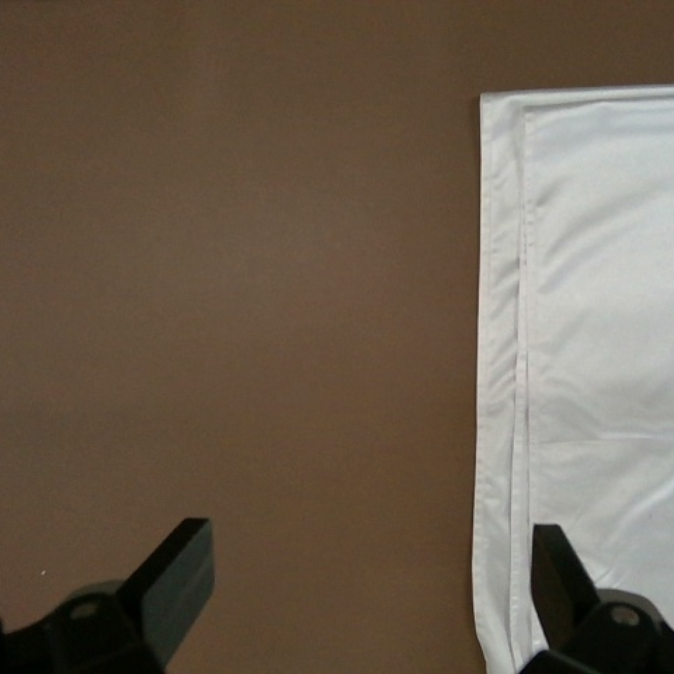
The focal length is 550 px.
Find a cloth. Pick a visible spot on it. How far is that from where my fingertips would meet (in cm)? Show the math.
Where the fingertips would meet: at (373, 548), depth ~ 16.4 cm
Cloth: at (666, 312), depth ~ 57.4 cm
Ahead = object depth - fingertip depth = 57.4 - 16.4 = 41.0 cm
Right of the fingertips ~ 28.5 cm
Down from the fingertips ~ -9.5 cm
Distance = sqrt(ahead**2 + right**2 + down**2) = sqrt(41.0**2 + 28.5**2 + (-9.5)**2) = 50.8 cm
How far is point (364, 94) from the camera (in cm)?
57.1
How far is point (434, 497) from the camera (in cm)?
61.5
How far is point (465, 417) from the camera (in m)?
0.602
